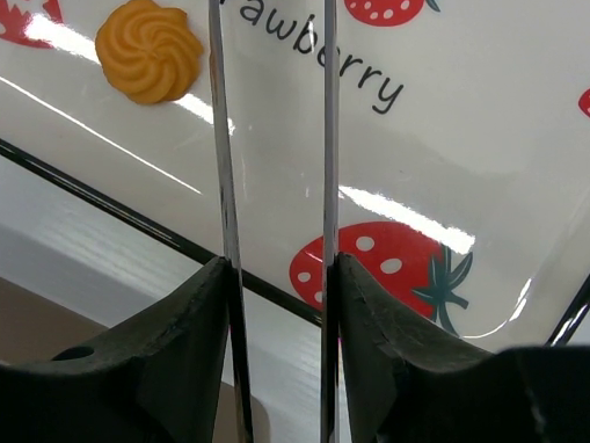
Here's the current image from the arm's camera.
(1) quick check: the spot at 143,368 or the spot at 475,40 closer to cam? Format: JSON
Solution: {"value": "spot at 143,368"}
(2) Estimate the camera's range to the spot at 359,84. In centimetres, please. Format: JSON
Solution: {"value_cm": 19.9}
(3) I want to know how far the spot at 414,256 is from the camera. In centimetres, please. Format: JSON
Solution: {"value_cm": 21.3}
